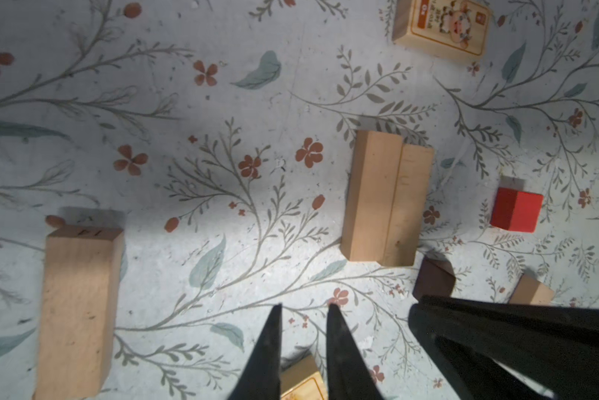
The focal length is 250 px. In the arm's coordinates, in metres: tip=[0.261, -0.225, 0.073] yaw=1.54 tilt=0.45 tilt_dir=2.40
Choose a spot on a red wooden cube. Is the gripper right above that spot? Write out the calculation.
Red wooden cube: at (516, 209)
Going straight down, the gripper lands at: (270, 252)
Error right in the picture ~ 0.185 m
Error up in the picture ~ 0.014 m
Picture right, in the arm's axes = (cos(yaw), sin(yaw)) = (cos(1.54), sin(1.54)) = (0.031, 1.000)
Picture up, in the arm's axes = (-sin(yaw), cos(yaw)) = (-1.000, 0.031)
Move = error right * picture right + error up * picture up = 0.185 * (0.031, 1.000) + 0.014 * (-1.000, 0.031) = (-0.008, 0.185) m
New position = tip + move = (0.261, -0.225) + (-0.008, 0.185) = (0.253, -0.040) m
Distance to move = sqrt((-0.008)**2 + 0.185**2) = 0.185 m
Lined up (within 0.02 m)? 0.185 >= 0.02, so no
